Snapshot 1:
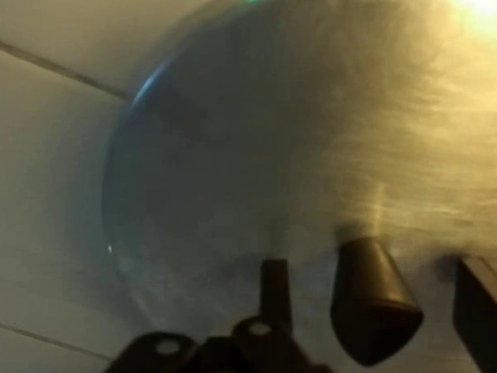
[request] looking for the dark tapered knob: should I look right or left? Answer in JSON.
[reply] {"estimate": "right"}
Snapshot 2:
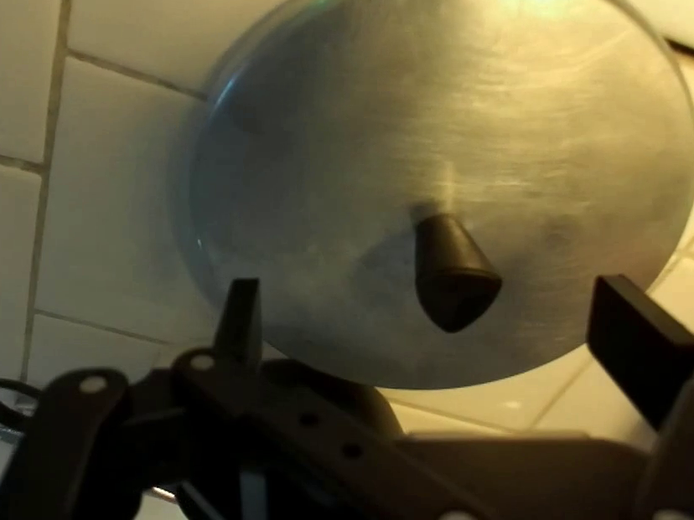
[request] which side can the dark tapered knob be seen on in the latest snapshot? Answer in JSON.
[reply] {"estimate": "right"}
